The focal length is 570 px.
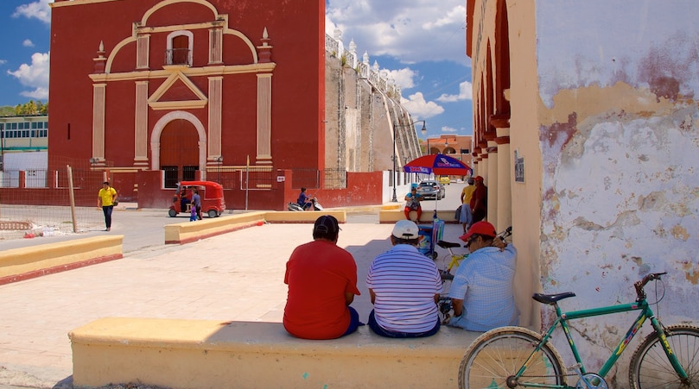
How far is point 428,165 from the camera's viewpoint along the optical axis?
11.1 metres

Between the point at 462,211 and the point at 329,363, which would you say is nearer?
the point at 329,363

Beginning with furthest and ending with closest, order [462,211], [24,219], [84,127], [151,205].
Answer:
[84,127] > [151,205] > [24,219] > [462,211]

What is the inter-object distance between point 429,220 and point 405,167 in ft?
8.56

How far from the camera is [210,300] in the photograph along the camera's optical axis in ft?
22.6

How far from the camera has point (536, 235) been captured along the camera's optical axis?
149 inches

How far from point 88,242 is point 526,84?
8.23 metres

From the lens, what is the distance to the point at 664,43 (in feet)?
11.9

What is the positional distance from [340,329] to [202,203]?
18347 millimetres

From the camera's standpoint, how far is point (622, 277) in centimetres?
360

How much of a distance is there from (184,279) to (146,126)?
2316 cm

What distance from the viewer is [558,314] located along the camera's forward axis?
3.36 metres

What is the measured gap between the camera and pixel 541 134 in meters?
3.66

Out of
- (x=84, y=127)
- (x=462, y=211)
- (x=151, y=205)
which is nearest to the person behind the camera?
(x=462, y=211)

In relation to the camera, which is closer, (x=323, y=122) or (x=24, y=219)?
(x=24, y=219)

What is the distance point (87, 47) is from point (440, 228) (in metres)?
28.6

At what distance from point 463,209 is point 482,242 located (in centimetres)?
738

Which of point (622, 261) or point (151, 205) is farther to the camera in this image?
point (151, 205)

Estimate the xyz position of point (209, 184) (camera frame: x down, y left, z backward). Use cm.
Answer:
(-39, 526, -2140)

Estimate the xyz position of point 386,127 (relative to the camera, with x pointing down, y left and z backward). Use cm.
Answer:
(-555, -306, -4670)

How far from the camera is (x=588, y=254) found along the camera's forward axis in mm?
3616

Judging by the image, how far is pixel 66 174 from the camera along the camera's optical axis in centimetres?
2836

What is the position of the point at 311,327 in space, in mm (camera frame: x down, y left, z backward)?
(876, 250, -3761)
